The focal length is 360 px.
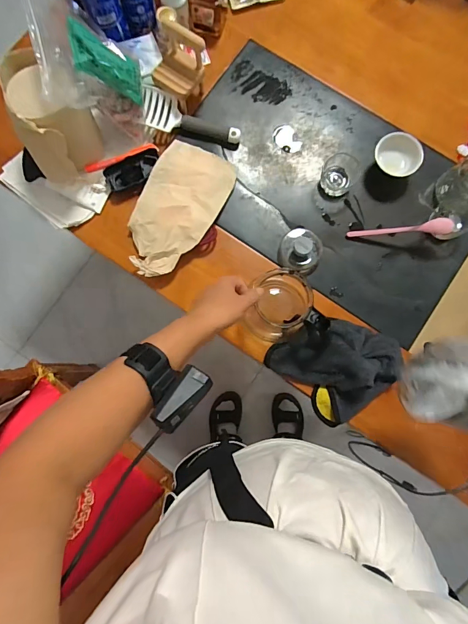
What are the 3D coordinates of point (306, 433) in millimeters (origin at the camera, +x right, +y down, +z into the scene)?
(259, 434, 1291)

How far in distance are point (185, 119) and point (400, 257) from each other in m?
0.491

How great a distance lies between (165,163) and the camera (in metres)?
0.683

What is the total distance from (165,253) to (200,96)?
1.102 feet

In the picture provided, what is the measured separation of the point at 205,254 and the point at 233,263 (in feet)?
0.184

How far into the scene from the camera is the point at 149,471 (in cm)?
89.2

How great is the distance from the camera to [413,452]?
66.2cm

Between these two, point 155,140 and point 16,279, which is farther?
point 16,279

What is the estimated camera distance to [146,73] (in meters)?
0.683

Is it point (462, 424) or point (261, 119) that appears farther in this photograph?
point (261, 119)

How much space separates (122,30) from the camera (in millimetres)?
680

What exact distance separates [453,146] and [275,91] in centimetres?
36.6

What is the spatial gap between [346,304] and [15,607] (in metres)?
0.599

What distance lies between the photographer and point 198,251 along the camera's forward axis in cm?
67.9

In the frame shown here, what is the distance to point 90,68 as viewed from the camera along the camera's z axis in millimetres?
571

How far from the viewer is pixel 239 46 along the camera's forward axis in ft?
2.421

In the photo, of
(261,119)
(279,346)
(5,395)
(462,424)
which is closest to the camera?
(462,424)

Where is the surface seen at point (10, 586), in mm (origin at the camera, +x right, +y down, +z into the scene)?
(-125, 154, 203)

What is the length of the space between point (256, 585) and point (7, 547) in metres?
0.156

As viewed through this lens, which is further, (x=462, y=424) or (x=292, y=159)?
(x=292, y=159)

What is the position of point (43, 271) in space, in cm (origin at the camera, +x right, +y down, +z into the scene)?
(-72.4, -15.3, 137.7)

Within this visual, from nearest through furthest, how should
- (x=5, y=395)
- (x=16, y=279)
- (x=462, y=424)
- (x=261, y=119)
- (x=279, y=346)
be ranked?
(x=462, y=424) < (x=279, y=346) < (x=261, y=119) < (x=5, y=395) < (x=16, y=279)

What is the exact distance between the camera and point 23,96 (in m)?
0.564
